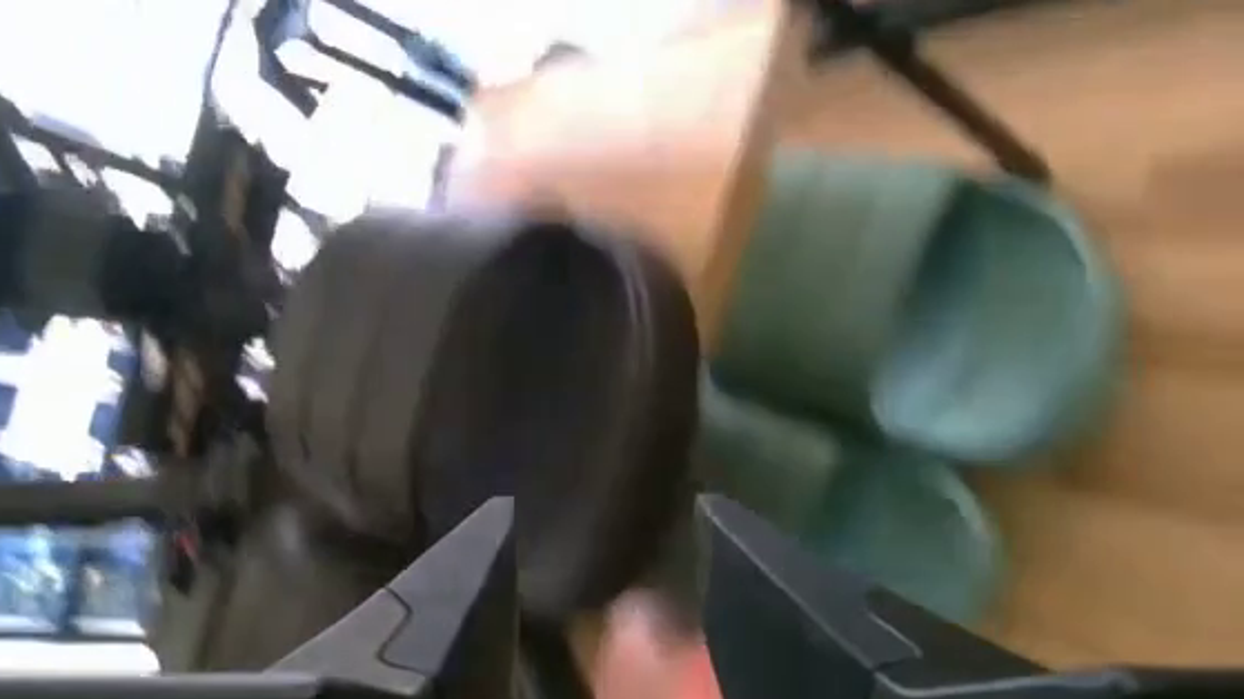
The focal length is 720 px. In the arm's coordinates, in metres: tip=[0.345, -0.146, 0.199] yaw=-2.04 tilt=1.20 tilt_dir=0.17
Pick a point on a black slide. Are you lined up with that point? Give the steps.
Black slide: pixel (488, 390)
Going straight down, the gripper lands at: (1166, 652)
Error right in the picture ≈ -0.072 m
Error up in the picture ≈ 0.061 m
Picture right, in the arm's axes = (cos(yaw), sin(yaw)) = (cos(-2.04), sin(-2.04)) = (-0.452, -0.892)
Picture up, in the arm's axes = (-sin(yaw), cos(yaw)) = (0.892, -0.452)
Move = error right × picture right + error up × picture up = -0.072 × (-0.452, -0.892) + 0.061 × (0.892, -0.452) = (0.087, 0.037) m
Goal = tip + move = (0.345, -0.146) + (0.087, 0.037) = (0.432, -0.109) m
Length of the move = √(0.087² + 0.037²) = 0.095 m
Lined up (within 0.02 m)? 0.095 ≥ 0.02, so no
